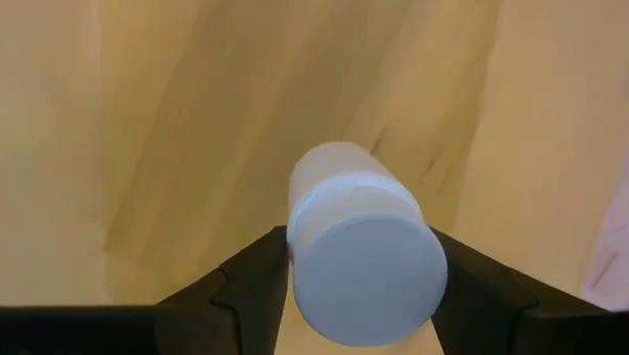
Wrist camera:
Point (209, 30) lies at a distance from the cap @ (303, 216) of about 0.099 m.
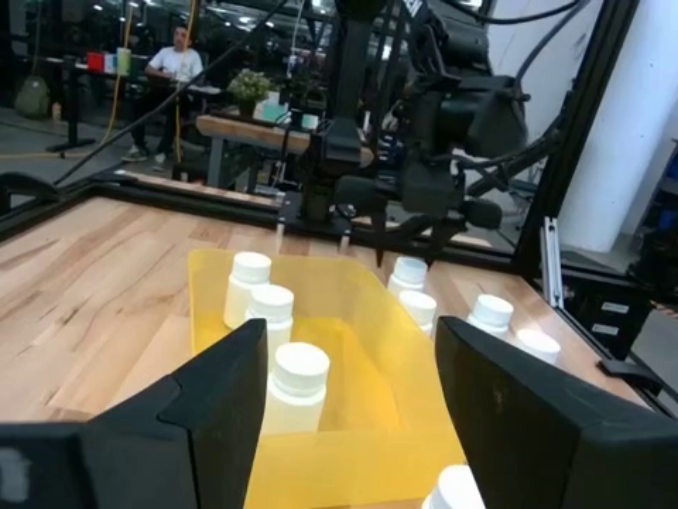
Point (459, 211) lies at a distance from the basket @ (326, 306) of about 0.185 m.
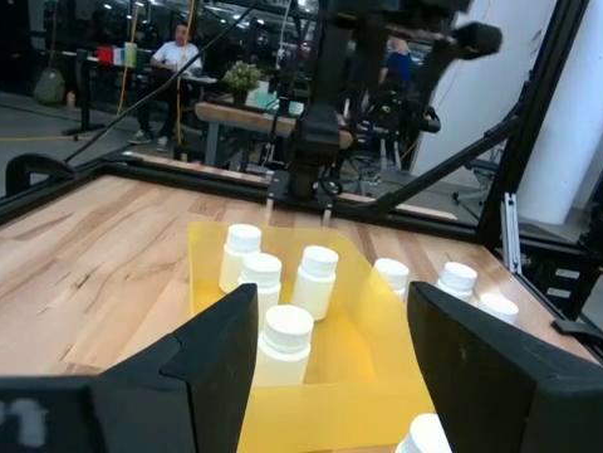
The basket @ (210, 272) lies at a distance from the person @ (173, 57) of about 3.446 m.
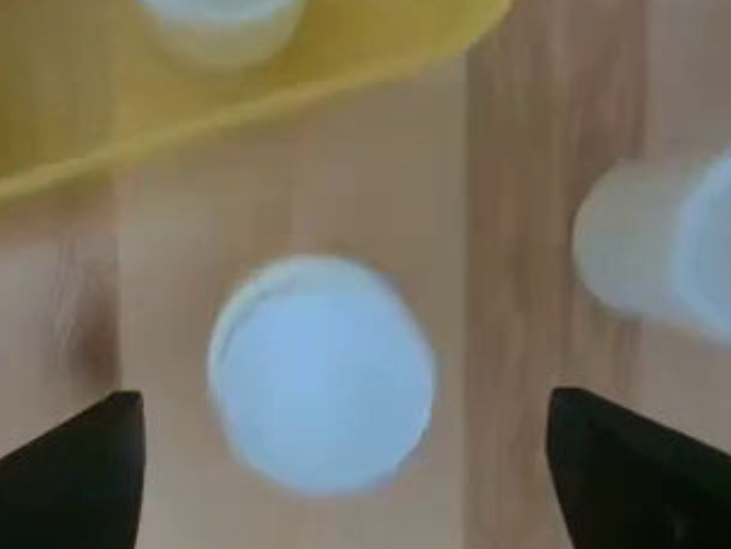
Point (602, 432) lies at a distance from point (37, 375) of about 0.144 m.
